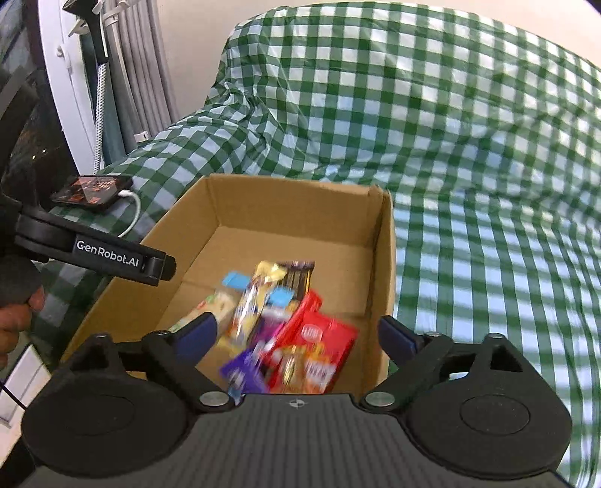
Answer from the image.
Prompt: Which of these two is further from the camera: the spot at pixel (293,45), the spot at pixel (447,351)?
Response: the spot at pixel (293,45)

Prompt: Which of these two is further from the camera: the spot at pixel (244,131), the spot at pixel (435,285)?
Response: the spot at pixel (244,131)

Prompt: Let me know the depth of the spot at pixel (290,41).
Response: 20.5 inches

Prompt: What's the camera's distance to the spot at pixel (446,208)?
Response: 20.6 inches

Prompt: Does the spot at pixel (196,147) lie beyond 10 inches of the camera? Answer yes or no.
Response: yes

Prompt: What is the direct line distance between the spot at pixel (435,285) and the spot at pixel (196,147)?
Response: 19.0 inches

